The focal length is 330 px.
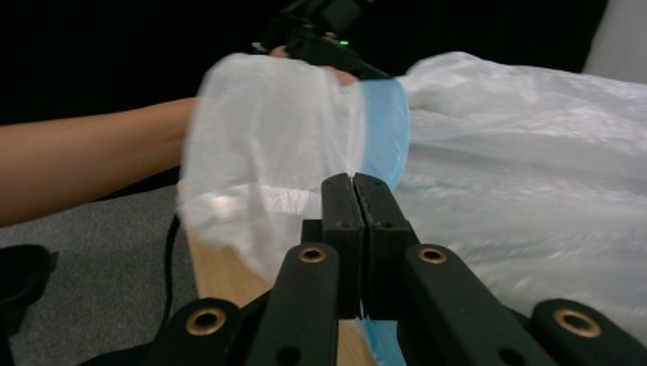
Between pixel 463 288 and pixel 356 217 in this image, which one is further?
pixel 356 217

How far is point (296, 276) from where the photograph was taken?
6.4 cm

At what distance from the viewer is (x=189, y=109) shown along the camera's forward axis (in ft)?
1.044

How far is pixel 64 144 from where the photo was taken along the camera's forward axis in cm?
28.7

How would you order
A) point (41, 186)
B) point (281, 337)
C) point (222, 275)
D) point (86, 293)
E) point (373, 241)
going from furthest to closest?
point (86, 293) → point (222, 275) → point (41, 186) → point (373, 241) → point (281, 337)

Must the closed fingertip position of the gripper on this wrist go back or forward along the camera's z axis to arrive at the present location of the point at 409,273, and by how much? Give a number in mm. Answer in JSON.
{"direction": "back", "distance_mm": 44}

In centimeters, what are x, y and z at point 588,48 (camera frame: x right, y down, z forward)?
(121.8, -61.7, 151.1)

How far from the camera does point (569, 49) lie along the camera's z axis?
1470mm

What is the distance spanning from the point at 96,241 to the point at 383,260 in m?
1.603

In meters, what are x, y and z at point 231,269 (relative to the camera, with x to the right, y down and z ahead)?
(-0.101, 0.096, 0.367)

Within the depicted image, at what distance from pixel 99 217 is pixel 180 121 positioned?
1.461 m

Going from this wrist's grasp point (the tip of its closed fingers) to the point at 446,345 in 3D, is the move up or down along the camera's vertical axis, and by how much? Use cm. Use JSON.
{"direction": "down", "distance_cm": 1.9}

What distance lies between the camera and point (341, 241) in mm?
79

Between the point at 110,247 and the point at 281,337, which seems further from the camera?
the point at 110,247

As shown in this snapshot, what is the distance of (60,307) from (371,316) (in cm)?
143.2

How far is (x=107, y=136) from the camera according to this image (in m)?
0.297

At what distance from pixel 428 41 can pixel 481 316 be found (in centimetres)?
152.9

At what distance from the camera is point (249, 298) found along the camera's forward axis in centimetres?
33.6

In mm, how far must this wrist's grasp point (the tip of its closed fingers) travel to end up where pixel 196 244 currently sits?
338

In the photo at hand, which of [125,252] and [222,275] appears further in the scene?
[125,252]

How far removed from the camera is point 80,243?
1.357 m

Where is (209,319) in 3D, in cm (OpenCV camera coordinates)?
(-2.0, 2.4, 5.8)

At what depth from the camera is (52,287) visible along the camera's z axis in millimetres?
1187

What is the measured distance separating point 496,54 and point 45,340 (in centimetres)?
199.6

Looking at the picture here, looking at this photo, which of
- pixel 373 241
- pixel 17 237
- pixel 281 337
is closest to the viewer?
pixel 281 337

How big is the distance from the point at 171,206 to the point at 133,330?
0.592 metres

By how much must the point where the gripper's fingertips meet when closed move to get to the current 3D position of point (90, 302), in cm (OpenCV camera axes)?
(-80.3, 40.6, 101.5)
